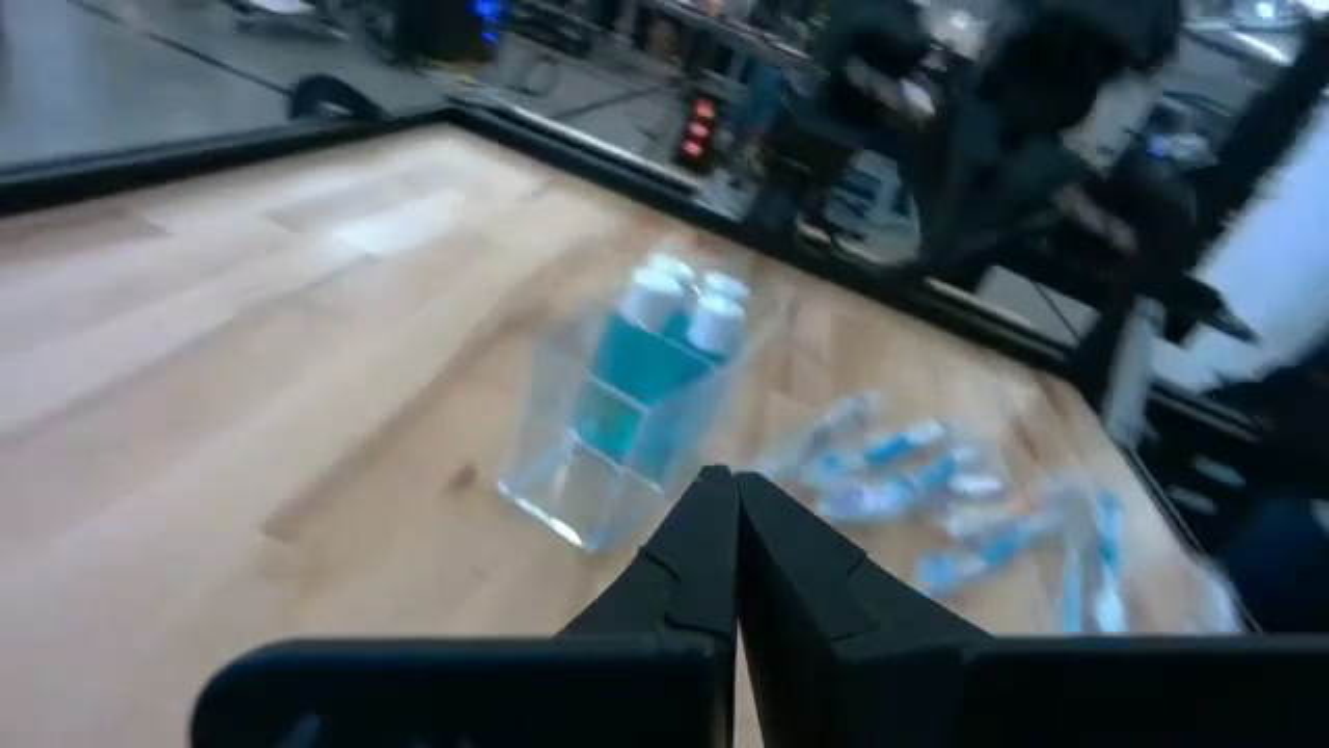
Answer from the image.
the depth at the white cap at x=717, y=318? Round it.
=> 0.29 m
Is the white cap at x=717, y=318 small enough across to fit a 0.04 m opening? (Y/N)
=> Y
